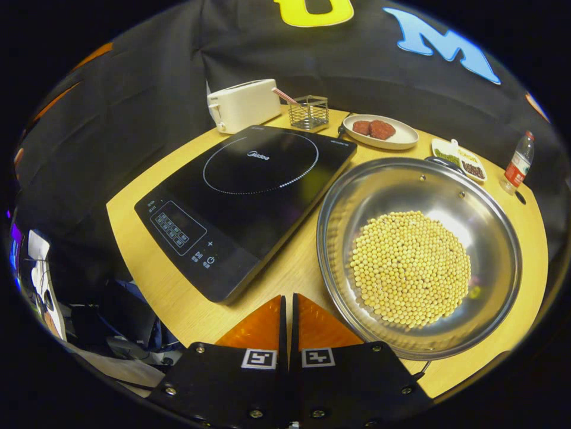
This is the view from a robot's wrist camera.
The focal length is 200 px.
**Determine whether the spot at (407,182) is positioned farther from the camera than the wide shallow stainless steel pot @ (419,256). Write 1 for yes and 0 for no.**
1

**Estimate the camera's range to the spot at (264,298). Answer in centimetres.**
~20.0 centimetres

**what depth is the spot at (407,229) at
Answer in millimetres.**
~228 millimetres

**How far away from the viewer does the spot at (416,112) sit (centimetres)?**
~42.2 centimetres

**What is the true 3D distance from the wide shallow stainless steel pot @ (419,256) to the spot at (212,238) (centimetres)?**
~26.0 centimetres

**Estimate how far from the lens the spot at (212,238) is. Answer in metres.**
~0.206 metres

